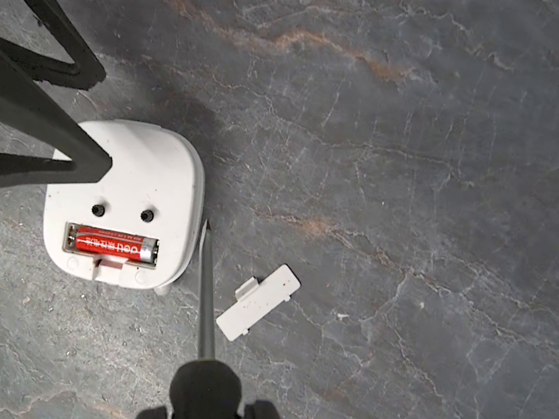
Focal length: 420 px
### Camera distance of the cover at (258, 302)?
27cm

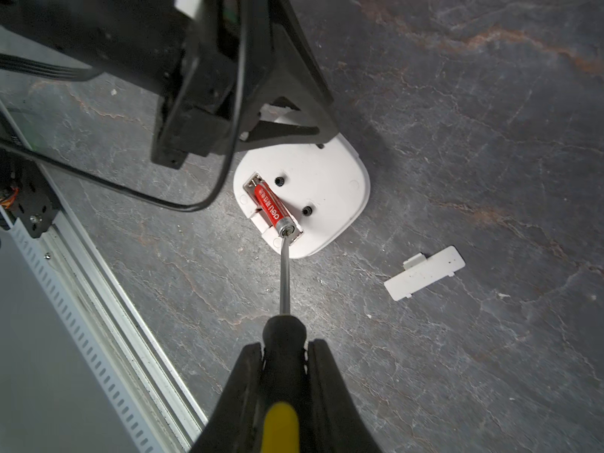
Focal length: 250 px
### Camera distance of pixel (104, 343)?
32cm

